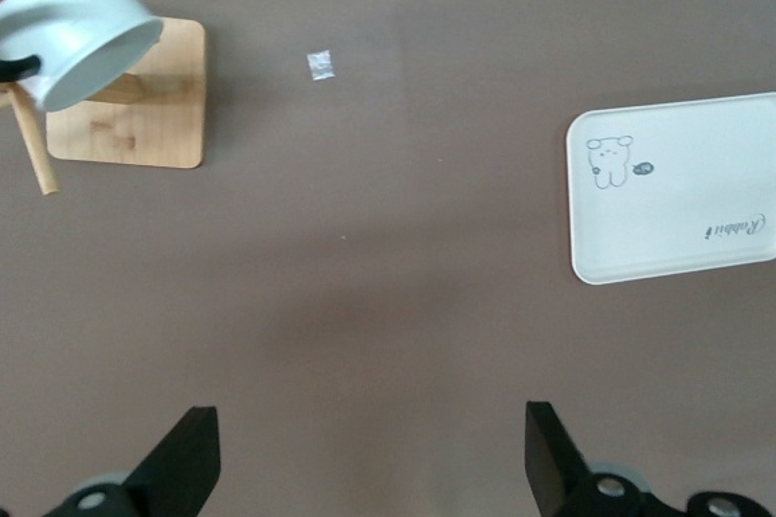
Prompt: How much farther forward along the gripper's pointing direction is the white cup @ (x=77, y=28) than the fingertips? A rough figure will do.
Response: 6 in

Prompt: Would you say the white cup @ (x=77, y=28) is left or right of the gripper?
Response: Left

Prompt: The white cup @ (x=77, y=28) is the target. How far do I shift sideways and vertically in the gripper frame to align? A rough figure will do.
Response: Left by 7 in / up by 6 in

